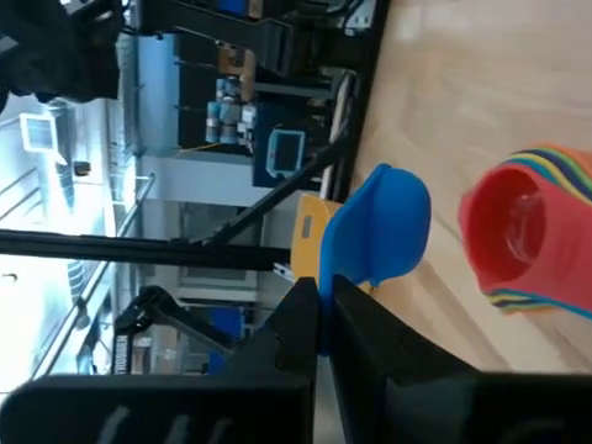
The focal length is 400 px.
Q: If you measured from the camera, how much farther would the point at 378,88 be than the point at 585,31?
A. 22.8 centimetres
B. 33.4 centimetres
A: B.
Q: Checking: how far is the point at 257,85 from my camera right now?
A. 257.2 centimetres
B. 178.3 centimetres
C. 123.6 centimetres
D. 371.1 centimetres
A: A.
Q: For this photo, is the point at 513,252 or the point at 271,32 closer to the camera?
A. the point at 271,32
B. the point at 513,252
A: B.
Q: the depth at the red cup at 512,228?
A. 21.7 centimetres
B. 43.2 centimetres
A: A.
